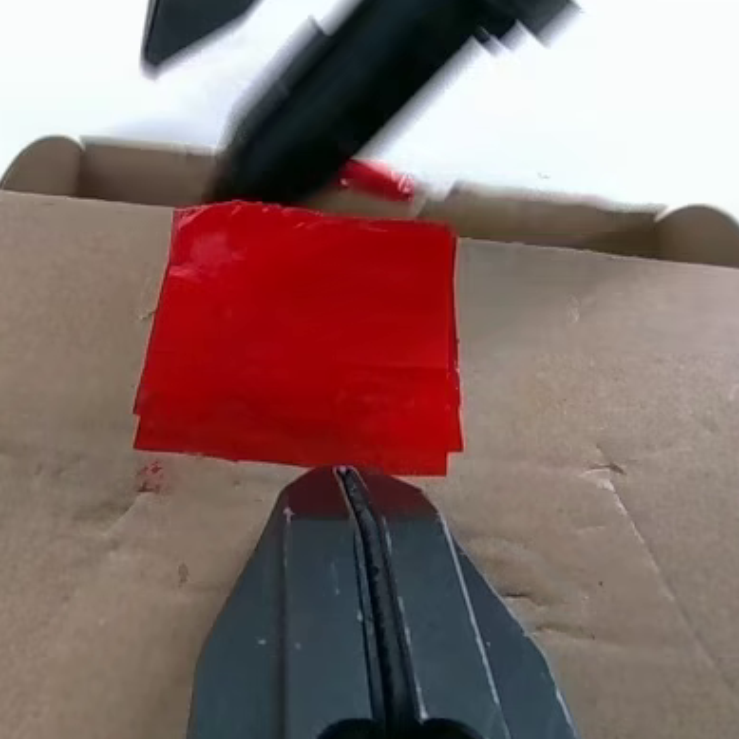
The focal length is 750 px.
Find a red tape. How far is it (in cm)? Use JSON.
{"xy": [303, 341], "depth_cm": 11.4}
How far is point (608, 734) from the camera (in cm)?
8.7
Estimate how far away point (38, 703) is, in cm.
8.7
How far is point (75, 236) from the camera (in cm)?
12.7
